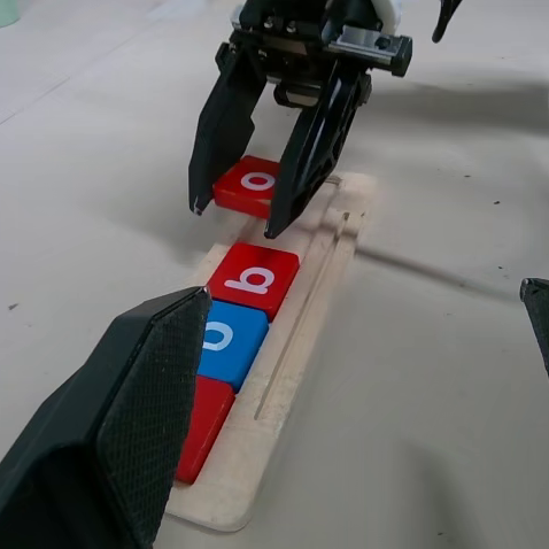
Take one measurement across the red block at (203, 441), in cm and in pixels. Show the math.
True span ~ 3.1 cm
Edge pixels: (195, 479), (217, 381)
Span in the image = sqrt((217 - 195)**2 + (479 - 381)**2) = 100 px
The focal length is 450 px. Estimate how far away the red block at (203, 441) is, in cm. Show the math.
Distance from the camera = focal length * true span / span in the image = 450 * 3.1 / 100 = 13.9 cm
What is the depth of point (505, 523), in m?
0.125
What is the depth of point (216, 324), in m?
0.170
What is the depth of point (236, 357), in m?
0.160
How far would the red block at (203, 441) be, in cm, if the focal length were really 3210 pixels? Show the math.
Distance from the camera = focal length * true span / span in the image = 3210 * 3.1 / 100 = 99.5 cm
